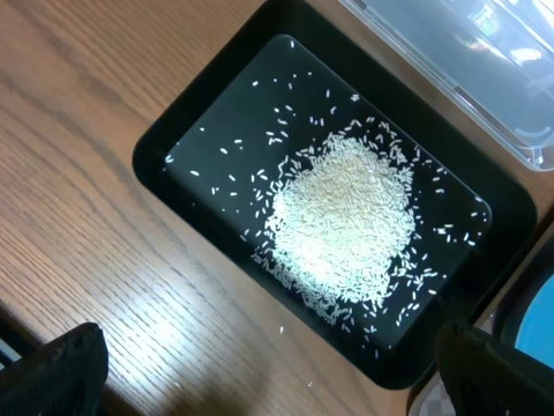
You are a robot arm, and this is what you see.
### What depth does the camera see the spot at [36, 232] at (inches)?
11.8 inches

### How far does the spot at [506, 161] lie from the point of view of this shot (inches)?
13.0 inches

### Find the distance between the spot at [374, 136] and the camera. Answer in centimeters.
32.0 centimeters

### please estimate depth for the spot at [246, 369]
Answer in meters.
0.304 meters

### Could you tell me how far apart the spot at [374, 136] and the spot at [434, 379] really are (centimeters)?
20.8 centimeters

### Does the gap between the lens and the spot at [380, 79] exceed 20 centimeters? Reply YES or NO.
YES

